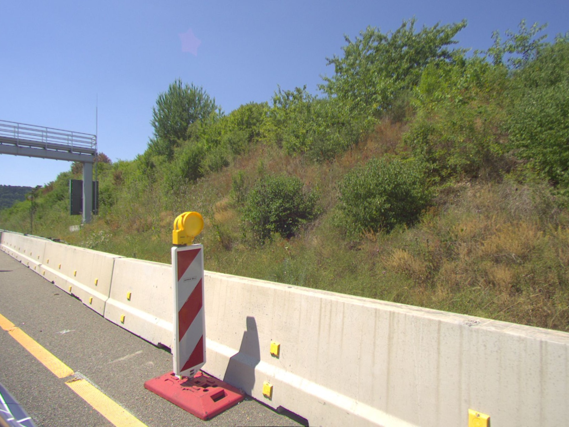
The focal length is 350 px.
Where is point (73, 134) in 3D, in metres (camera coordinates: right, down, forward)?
(-14.41, -5.25, 23.93)

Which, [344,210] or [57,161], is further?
[57,161]

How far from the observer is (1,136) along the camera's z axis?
72.1 feet

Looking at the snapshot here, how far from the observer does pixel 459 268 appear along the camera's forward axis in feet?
19.8

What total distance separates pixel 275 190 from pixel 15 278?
291 inches

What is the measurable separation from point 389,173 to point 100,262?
6.31 meters

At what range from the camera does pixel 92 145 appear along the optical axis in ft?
81.1

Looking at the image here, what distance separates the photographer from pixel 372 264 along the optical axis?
717 centimetres

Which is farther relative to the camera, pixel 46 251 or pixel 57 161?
pixel 57 161

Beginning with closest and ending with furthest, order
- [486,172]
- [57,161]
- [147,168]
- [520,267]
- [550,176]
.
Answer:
[520,267] → [550,176] → [486,172] → [57,161] → [147,168]

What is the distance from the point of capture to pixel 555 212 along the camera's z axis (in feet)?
21.6

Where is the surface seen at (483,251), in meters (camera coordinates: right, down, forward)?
(3.36, 0.63, 6.09)

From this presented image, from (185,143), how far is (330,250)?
22658mm

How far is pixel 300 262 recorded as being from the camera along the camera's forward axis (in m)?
7.67

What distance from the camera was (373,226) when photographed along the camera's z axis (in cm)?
840

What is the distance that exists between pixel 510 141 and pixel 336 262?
20.4 feet

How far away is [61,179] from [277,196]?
2288 inches

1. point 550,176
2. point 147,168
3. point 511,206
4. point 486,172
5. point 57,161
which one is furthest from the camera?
point 147,168

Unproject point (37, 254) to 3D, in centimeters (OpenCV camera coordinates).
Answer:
(-732, 120, 1037)

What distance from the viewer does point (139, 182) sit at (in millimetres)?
27455

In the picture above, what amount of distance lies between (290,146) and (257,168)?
2175 millimetres

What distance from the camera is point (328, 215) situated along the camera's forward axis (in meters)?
9.61

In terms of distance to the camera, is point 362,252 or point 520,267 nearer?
point 520,267
